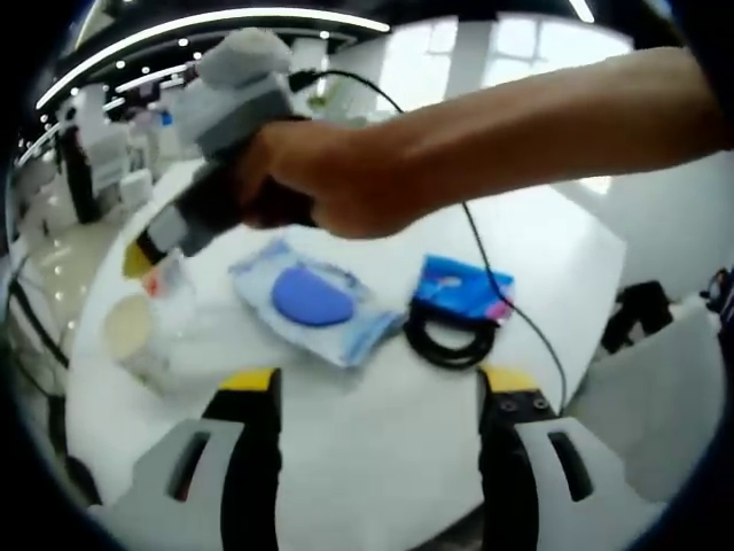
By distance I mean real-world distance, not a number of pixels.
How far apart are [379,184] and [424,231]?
0.38 m

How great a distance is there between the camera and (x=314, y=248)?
14.19 inches

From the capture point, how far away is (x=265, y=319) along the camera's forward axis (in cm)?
23.0

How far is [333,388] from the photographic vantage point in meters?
0.20

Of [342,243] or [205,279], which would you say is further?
[342,243]

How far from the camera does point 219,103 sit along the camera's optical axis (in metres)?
0.09

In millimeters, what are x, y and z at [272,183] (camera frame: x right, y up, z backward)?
(-62, 52, -129)

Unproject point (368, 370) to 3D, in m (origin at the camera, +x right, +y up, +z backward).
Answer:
(-0.008, -0.095, -0.221)

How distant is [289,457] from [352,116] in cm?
332.0

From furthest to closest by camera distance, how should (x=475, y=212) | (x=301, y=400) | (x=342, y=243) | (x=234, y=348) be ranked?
(x=475, y=212) > (x=342, y=243) > (x=234, y=348) > (x=301, y=400)

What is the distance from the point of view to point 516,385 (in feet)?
0.28

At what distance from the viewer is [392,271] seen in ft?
1.14

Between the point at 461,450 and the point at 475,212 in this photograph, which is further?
the point at 475,212

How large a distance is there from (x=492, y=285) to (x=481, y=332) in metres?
0.06

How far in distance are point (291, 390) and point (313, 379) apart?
0.02 m

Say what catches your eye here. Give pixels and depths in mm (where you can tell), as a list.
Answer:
- cream-coloured cup (129, 331)
- pale blue wipes pack (313, 301): 261 mm
- small blue packet (462, 287): 288 mm
- white tabletop (379, 459): 153 mm
- coiled black cable (451, 342)
- clear water bottle (174, 296)

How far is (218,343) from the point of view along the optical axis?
20.6cm

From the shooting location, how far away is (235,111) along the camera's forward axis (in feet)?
0.33
